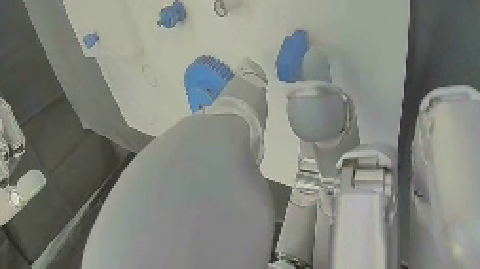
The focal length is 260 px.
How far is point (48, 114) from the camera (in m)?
0.89
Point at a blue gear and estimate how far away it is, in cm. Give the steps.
Position in the image: (205, 80)
Endpoints: (188, 101), (218, 61)
Apparent size = √((218 - 188)² + (101 - 61)²) = 50 px
Actual size ≈ 4.0 cm
Distance = focal length × actual size / apparent size = 260 × 4.0 / 50 = 20.8 cm
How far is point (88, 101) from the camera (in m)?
0.48
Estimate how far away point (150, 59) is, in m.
0.24
